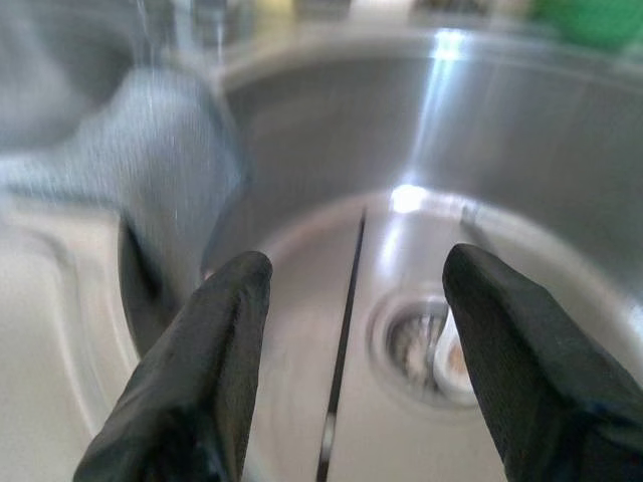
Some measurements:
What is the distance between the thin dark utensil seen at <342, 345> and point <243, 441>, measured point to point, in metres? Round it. 0.28 metres
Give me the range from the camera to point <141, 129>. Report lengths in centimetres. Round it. 21 centimetres
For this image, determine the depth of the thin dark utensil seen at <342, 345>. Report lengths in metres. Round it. 0.34 metres
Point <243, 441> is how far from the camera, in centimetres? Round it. 7 centimetres
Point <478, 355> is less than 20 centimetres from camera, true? yes
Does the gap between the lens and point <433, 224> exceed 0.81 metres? no
